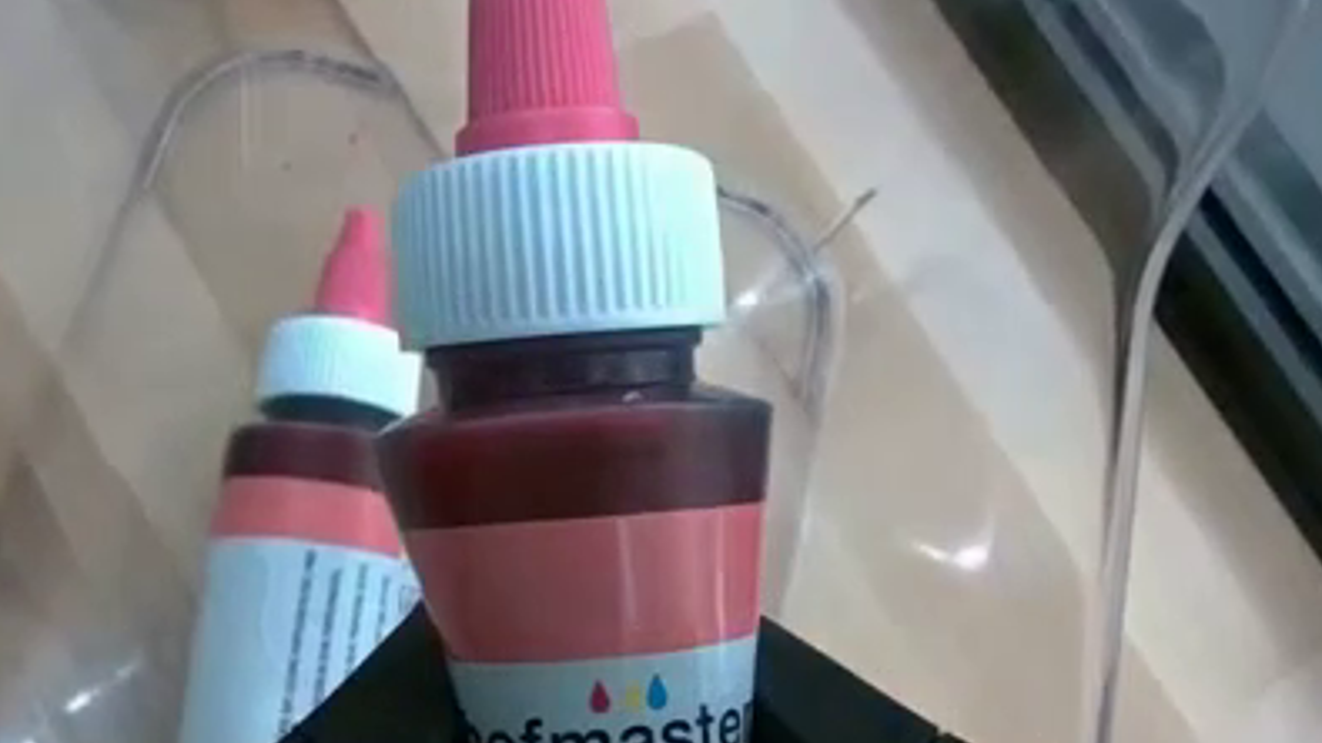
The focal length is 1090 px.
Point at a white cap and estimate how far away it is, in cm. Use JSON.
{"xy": [553, 232], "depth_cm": 7.8}
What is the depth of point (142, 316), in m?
0.210
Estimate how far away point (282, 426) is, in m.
0.173
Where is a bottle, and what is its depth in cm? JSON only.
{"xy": [577, 476], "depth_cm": 7.6}
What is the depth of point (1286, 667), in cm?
23.4
